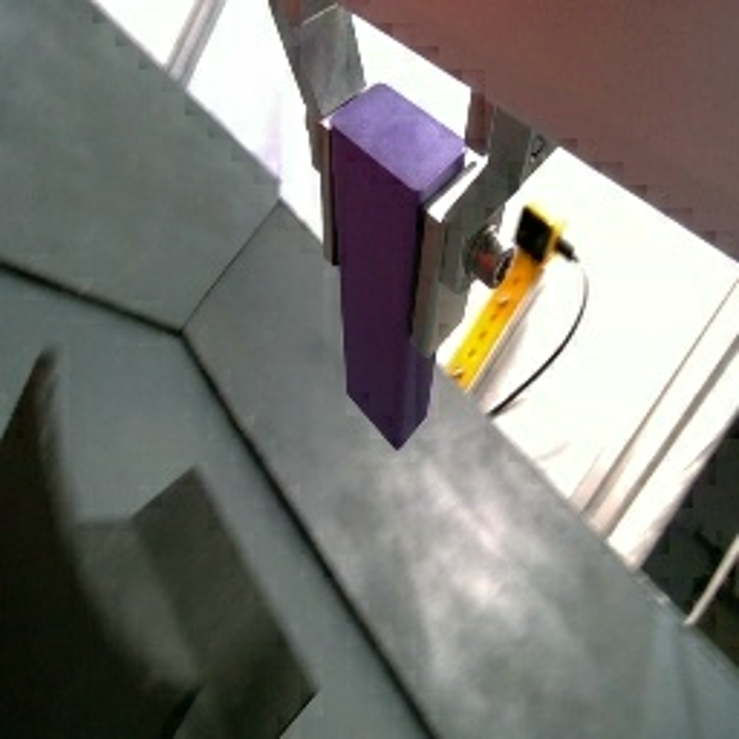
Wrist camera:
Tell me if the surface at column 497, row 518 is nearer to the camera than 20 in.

Yep

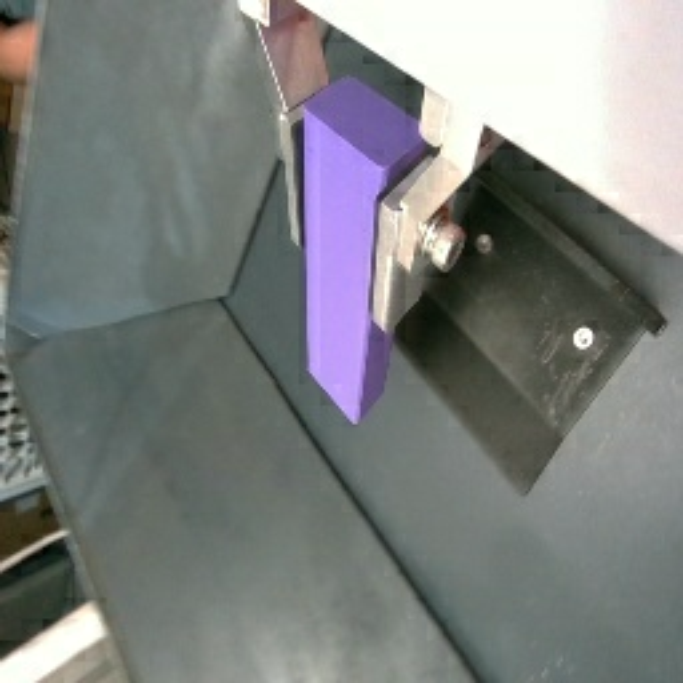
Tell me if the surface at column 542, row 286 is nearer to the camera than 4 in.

Nope

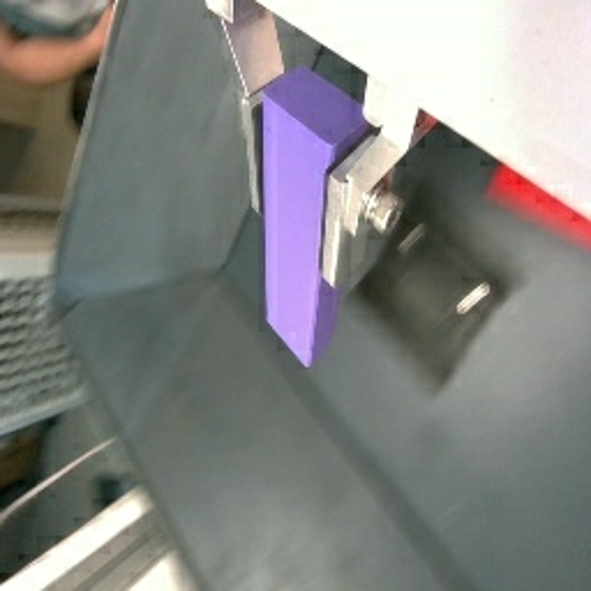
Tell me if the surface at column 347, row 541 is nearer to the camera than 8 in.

Nope

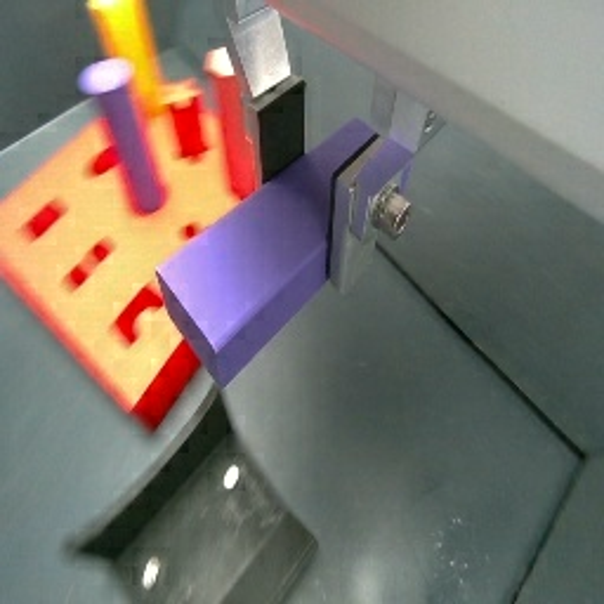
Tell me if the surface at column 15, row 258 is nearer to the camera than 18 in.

Yep

